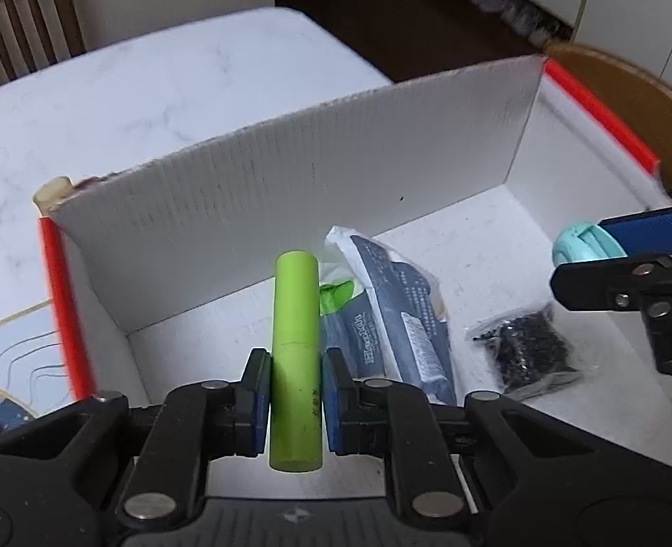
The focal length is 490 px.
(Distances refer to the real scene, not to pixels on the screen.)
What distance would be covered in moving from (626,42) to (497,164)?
66.99 inches

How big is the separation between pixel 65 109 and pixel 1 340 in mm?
232

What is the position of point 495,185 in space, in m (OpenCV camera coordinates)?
(0.115, -0.061, 0.335)

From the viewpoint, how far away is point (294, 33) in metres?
0.45

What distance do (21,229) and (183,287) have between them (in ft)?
0.52

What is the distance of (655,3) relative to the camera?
1.25 metres

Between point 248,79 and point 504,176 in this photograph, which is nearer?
point 504,176

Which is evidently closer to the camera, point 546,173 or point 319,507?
point 319,507

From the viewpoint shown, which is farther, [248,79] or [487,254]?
[248,79]

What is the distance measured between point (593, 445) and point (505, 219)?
0.876 ft

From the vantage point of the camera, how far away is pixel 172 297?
0.26 metres

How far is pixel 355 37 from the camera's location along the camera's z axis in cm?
181.8

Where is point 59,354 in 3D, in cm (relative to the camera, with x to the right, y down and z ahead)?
(-16.3, 5.1, 25.6)

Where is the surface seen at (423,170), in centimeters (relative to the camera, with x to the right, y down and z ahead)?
(5.2, -6.0, 28.2)

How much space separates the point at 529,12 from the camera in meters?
1.85

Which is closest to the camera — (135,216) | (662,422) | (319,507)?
(319,507)

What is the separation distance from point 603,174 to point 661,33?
164.9cm

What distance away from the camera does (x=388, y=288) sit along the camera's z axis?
21.6cm

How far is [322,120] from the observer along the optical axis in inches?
8.59

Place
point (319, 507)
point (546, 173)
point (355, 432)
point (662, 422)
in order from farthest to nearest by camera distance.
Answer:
point (546, 173)
point (662, 422)
point (355, 432)
point (319, 507)

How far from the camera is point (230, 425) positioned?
3.89 inches

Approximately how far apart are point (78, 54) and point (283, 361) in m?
1.08

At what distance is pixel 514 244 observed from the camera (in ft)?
1.02
